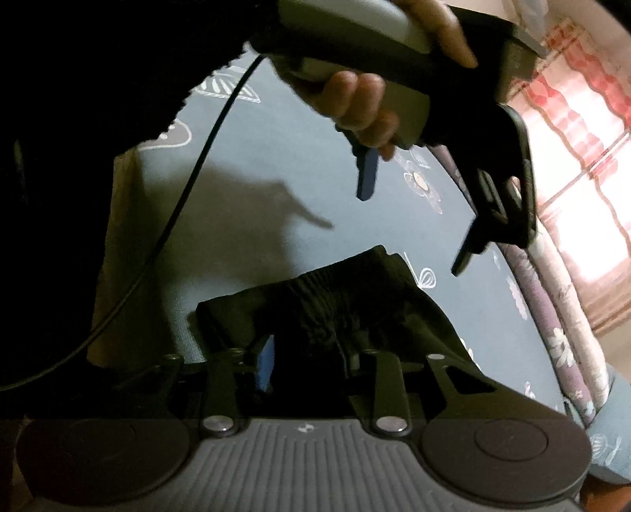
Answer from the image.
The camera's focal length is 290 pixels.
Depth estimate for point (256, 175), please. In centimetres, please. I'd estimate 25.6 cm.
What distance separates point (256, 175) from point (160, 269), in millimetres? It comes to 137 mm.
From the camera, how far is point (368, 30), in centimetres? About 8.3 cm.
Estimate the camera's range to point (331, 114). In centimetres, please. 12.1 cm from the camera.
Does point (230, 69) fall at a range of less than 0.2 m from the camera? No.
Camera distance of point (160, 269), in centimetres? Maybe 15.8 cm.
